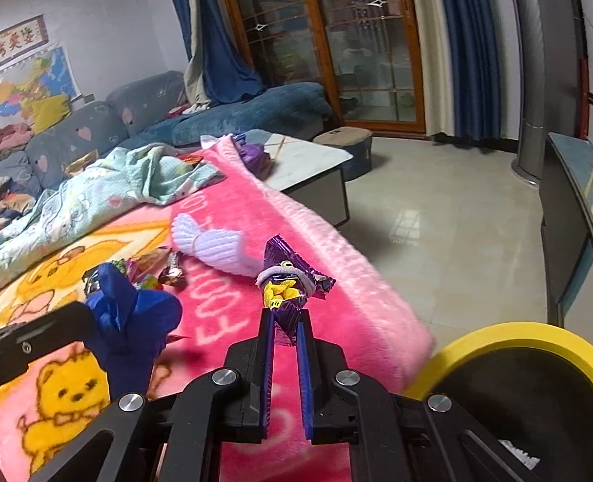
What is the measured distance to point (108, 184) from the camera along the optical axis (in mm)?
538

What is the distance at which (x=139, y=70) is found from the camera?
8.363 feet

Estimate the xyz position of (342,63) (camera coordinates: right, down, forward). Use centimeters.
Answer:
(39.4, -145.8, 214.2)

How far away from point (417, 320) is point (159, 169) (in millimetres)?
535

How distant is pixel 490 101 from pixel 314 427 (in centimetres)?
205.7

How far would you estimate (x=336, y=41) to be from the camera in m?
2.035

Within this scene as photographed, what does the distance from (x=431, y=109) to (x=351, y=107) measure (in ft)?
2.767

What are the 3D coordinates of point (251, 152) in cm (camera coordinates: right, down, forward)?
(-13.0, -25.7, 83.8)

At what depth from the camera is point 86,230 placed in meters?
0.508

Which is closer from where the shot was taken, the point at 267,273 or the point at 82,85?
the point at 267,273

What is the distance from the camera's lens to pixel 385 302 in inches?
9.58

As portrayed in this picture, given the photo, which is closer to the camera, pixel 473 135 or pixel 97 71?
pixel 473 135

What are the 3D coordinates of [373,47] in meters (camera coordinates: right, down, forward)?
(0.608, -1.500, 1.919)

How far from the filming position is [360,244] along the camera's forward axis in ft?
3.899

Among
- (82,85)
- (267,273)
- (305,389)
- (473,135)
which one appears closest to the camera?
(305,389)

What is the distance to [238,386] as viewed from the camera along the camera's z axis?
74 mm

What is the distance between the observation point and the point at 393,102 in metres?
2.126

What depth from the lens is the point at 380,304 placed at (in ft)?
0.797

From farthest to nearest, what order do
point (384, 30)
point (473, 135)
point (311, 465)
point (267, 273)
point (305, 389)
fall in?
point (384, 30), point (473, 135), point (311, 465), point (267, 273), point (305, 389)

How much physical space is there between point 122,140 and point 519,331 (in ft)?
9.653

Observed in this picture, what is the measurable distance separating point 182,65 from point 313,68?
1512 millimetres

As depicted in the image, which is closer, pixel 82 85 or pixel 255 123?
pixel 255 123

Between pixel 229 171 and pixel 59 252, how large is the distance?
16.12 inches
